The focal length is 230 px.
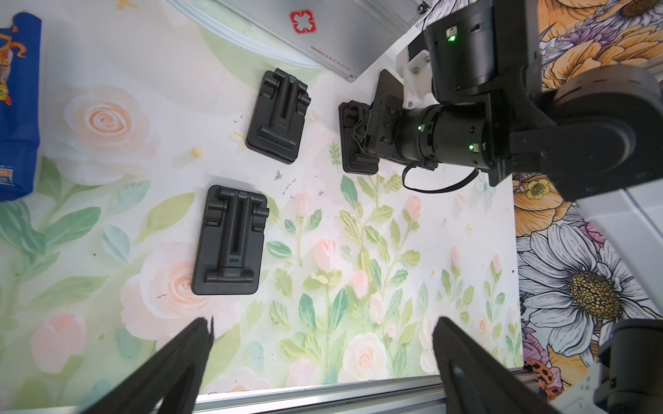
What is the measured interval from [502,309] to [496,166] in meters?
0.555

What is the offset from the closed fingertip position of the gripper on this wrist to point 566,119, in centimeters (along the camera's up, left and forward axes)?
(10.1, -16.3, 6.1)

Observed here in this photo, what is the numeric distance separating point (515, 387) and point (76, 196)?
0.325 m

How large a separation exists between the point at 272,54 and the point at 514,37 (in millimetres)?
299

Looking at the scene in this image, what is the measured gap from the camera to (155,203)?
24.7 cm

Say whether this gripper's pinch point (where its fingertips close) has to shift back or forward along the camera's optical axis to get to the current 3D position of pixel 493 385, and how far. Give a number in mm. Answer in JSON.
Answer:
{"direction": "back", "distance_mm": 27}

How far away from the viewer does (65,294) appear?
20.2 centimetres

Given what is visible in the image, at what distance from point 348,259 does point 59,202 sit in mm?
326

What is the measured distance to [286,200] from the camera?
1.066ft

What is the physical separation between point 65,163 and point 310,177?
25.7cm

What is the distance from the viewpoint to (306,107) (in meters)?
0.347

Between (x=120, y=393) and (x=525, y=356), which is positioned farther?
(x=525, y=356)

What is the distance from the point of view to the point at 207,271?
0.242 meters

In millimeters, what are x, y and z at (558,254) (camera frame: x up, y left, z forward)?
(-142, -658, 653)

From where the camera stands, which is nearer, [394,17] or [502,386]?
[502,386]

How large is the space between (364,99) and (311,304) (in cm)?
34.6

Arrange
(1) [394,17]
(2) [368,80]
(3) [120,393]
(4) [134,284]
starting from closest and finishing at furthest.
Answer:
(3) [120,393] → (4) [134,284] → (1) [394,17] → (2) [368,80]

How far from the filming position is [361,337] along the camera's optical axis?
353 millimetres

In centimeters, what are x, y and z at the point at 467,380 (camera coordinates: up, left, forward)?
(-6.0, -5.1, 8.3)

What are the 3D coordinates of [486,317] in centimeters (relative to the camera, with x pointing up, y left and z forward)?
(-25.5, -37.5, 53.8)

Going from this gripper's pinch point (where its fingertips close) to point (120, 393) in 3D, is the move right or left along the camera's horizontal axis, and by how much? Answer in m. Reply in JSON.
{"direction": "left", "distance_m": 0.053}

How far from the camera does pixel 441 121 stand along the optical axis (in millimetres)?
229

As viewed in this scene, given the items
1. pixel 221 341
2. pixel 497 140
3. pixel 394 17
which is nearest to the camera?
pixel 497 140

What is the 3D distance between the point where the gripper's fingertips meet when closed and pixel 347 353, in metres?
0.292

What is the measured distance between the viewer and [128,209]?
23.4 centimetres

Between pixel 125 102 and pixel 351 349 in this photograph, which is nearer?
pixel 125 102

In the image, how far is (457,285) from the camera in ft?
1.638
